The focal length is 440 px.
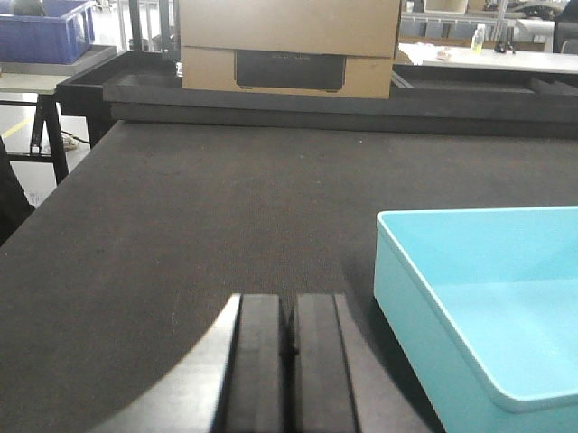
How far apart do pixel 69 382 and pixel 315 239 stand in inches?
12.99

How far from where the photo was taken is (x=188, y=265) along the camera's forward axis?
53.4 centimetres

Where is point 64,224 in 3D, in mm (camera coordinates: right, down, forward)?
(-288, 36, 607)

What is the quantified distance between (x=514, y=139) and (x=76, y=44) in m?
1.307

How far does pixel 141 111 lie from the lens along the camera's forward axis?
0.963 metres

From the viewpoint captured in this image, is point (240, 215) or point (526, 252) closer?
point (526, 252)

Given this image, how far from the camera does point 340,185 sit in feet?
2.464

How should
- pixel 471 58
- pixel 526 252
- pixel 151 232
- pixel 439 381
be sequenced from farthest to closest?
pixel 471 58 → pixel 151 232 → pixel 526 252 → pixel 439 381

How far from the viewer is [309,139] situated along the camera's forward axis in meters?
0.930

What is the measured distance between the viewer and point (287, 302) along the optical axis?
48.0 cm

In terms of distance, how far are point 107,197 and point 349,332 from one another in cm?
64.3

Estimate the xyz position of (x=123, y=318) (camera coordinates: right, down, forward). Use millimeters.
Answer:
(-155, 122, 451)

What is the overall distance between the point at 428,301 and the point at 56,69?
1.384 metres

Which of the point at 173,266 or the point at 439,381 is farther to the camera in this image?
the point at 173,266

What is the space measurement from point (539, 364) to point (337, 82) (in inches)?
27.15

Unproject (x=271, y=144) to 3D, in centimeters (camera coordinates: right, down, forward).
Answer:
(-1.4, -10.6, 89.5)

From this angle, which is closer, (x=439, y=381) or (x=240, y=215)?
(x=439, y=381)

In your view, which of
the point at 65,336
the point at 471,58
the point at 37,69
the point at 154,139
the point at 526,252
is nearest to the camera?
the point at 65,336

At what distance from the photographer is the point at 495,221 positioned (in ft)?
1.610

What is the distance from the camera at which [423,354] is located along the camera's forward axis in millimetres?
383

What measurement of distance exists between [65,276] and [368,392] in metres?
0.502

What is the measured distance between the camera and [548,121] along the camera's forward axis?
39.46 inches

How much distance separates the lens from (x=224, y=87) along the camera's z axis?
96.5 cm
